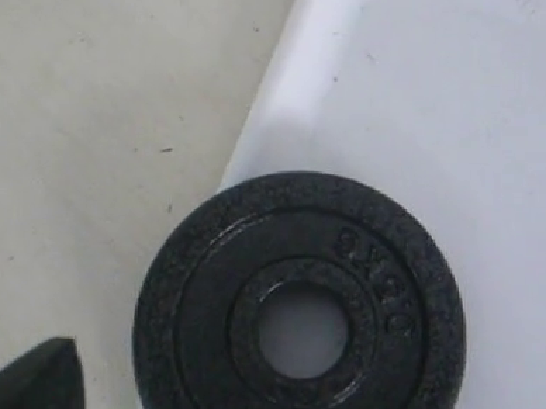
lateral correction for the black plate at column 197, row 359 = left
remaining gripper advance to the black plate = 5.9 centimetres
